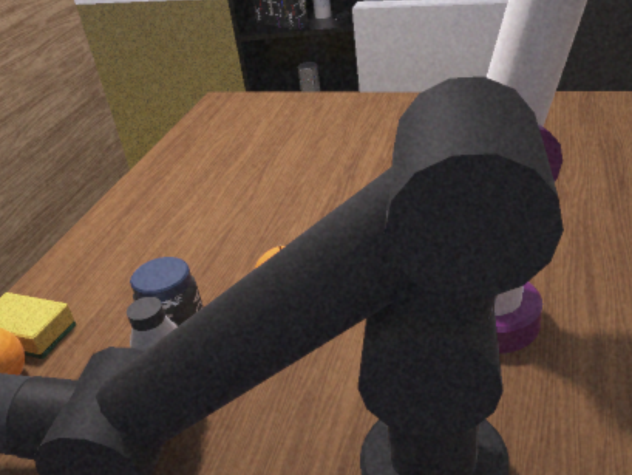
- If I drew a straight line from the spot at <373, 438> to the sponge located at <30, 322>, how long would it be? Answer in a sentence.
- The direct distance between the spot at <373, 438> and the sponge located at <30, 322> works out to 40.0 centimetres.
- Depth check: is the spot at <373, 438> in front of the sponge located at <30, 322> from the camera's point of view? (Y/N)
- Y
- Quick check: how far is the spot at <10, 418> from the spot at <14, 30>? Answer in a sentence.
- The straight-line distance between the spot at <10, 418> and the spot at <14, 30> is 83.1 centimetres.
- The spot at <536, 67> — depth? Answer in a sentence.
- The z-distance from the camera to the spot at <536, 67> is 49.1 centimetres.
- Estimate how far from the lens the spot at <14, 30> is. Answer in a sentence.
- Measured from the camera, the spot at <14, 30> is 113.3 centimetres away.
- How far is the spot at <16, 328> from me, looking through this camera? Answer in a sentence.
- From where the picture was taken, the spot at <16, 328> is about 69.9 centimetres away.
- I'd like to know how much farther the spot at <532, 316> is than the spot at <413, 211> from where the camera is. Answer in a sentence.
- Behind the spot at <413, 211>, at a greater camera distance, sits the spot at <532, 316>, by 28.7 centimetres.
